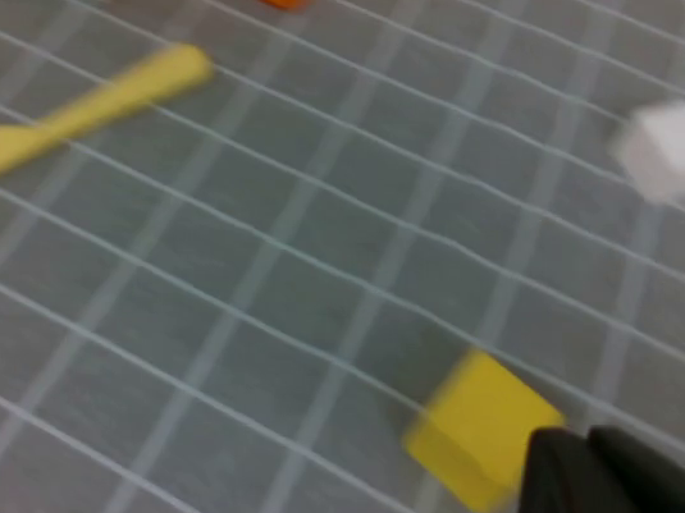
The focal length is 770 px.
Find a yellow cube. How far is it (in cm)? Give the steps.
Position in the image: (480, 426)
Edge pixels: (442, 484), (524, 383)
Size in the image = √((524 − 442)² + (484 − 383)²) = 130 px
True size ≈ 4.9 cm
Depth = focal length × true size / size in the image = 770 × 4.9 / 130 = 29.0 cm
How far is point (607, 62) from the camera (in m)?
0.425
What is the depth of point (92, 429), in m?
0.293
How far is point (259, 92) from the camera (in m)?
0.389
